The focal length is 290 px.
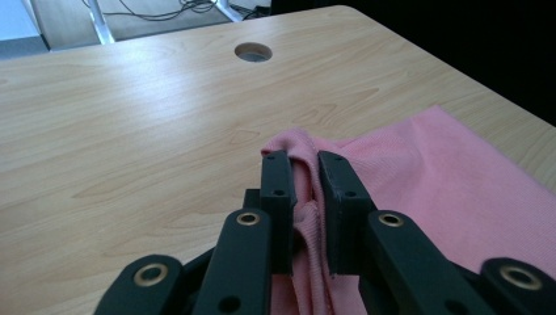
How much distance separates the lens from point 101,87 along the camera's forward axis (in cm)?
29.0

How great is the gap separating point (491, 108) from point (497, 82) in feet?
2.017

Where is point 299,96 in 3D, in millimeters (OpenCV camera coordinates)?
(24, -68, 318)

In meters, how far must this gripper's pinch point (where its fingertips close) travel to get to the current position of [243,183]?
0.125

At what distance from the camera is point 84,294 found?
167 millimetres

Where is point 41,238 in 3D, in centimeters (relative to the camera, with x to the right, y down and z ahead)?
(-15.5, 5.3, 18.4)

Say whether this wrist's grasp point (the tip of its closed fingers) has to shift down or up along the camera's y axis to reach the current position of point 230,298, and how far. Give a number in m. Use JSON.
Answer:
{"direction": "down", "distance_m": 0.017}

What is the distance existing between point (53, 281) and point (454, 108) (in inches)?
16.05

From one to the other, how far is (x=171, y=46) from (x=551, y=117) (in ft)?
3.079

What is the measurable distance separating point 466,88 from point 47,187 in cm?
46.3

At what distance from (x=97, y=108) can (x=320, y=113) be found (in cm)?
21.9

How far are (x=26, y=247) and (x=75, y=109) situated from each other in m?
0.136

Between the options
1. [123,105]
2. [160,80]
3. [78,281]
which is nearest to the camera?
[78,281]

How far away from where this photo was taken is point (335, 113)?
0.306 metres

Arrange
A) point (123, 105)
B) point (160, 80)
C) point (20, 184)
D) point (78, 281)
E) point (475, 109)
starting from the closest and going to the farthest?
point (78, 281), point (20, 184), point (123, 105), point (160, 80), point (475, 109)

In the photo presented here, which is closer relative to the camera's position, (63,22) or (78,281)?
(78,281)

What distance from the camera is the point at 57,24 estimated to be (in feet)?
4.931

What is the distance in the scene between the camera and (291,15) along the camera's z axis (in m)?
0.460

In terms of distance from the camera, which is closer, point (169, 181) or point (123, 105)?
point (169, 181)

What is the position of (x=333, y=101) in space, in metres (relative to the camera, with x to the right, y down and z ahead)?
(0.062, -0.063, 0.320)

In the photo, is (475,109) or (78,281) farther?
(475,109)

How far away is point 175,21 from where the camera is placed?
5.592 ft

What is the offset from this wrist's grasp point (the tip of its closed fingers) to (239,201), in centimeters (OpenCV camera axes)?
(-4.0, 2.6, 10.7)

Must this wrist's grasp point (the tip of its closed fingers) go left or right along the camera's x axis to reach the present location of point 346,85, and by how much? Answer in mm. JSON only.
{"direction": "right", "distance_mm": 73}

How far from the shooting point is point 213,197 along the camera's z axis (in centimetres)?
22.0

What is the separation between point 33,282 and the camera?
0.167m

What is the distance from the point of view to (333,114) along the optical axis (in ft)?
0.995
